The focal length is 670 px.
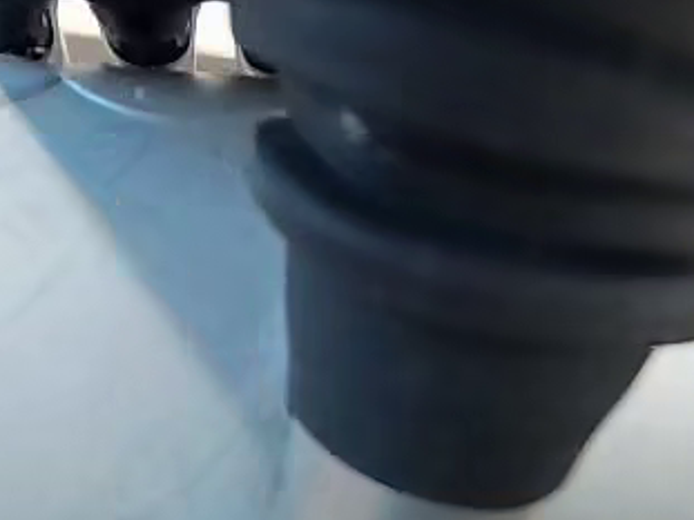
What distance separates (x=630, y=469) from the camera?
9.9cm

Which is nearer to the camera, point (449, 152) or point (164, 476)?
point (449, 152)

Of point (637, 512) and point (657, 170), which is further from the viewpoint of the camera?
point (637, 512)

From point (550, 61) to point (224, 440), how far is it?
0.057 m

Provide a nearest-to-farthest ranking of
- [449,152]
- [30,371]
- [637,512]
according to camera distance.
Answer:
1. [449,152]
2. [30,371]
3. [637,512]

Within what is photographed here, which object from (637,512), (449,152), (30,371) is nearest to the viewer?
(449,152)

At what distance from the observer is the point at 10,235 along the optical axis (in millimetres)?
80

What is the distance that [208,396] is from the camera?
0.270ft

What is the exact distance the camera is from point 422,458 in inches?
2.68

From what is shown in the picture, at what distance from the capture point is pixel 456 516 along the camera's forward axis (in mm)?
72

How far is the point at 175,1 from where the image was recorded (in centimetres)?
8.2

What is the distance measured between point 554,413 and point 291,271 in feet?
0.095

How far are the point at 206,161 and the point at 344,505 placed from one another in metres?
0.046

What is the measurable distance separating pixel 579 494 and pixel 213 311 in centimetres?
5.7

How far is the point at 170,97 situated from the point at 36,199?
2.3cm

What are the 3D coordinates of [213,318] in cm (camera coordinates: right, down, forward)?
(-1.7, 0.7, 8.2)

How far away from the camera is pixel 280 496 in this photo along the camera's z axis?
8.2cm

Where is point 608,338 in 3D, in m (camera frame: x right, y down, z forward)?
(0.023, 0.007, 0.062)

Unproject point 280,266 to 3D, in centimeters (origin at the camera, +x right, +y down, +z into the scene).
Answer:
(-0.8, 0.1, 8.3)

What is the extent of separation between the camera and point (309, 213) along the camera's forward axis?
0.057 metres

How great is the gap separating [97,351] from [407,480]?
40 mm

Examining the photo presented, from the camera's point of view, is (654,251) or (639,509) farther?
(639,509)

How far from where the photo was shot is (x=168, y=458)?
0.269ft
